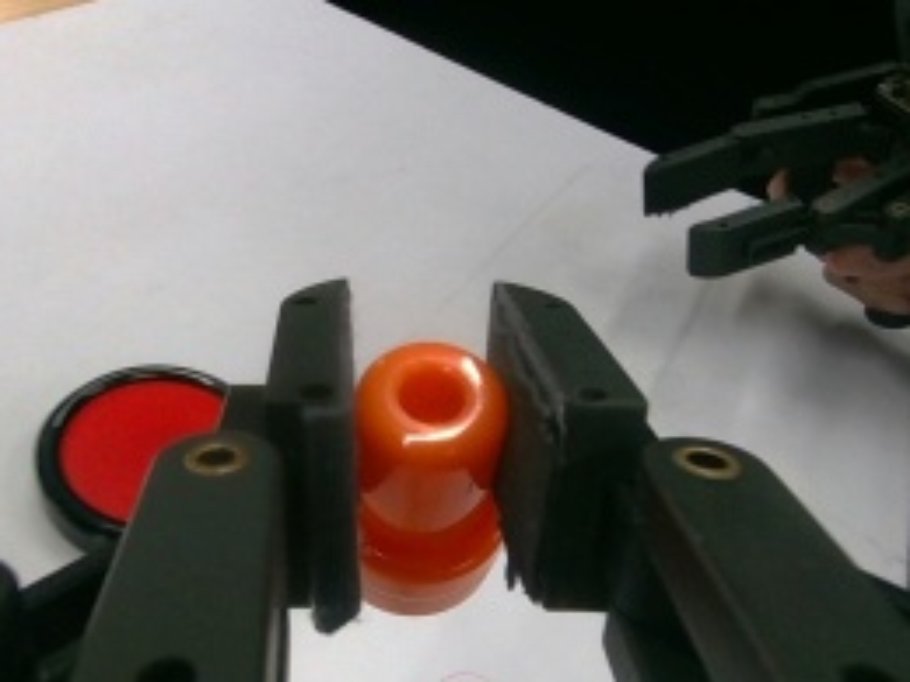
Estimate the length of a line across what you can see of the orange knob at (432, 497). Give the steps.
Physical span ≈ 3.7 cm
Edges: (432, 344), (432, 610)
Span in the image = 610 - 344 = 266 px
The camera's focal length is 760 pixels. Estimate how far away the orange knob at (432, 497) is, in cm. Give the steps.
Distance = focal length × physical span / span in the image = 760 × 3.7 / 266 = 10.6 cm
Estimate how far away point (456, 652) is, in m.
0.208
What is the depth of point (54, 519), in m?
0.209
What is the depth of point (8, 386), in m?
0.238
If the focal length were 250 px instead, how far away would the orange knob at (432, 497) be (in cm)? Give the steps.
Distance = focal length × physical span / span in the image = 250 × 3.7 / 266 = 3.5 cm
